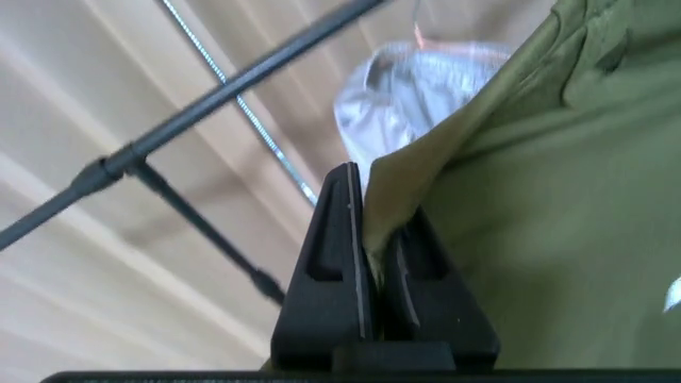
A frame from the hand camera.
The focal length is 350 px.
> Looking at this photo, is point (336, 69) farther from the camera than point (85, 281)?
no
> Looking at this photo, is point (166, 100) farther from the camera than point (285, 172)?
no
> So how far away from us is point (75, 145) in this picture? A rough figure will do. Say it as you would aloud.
six hundred forty-two millimetres
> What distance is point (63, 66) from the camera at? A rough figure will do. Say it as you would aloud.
five hundred seventy-one millimetres
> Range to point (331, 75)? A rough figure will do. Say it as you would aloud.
six hundred ninety-nine millimetres
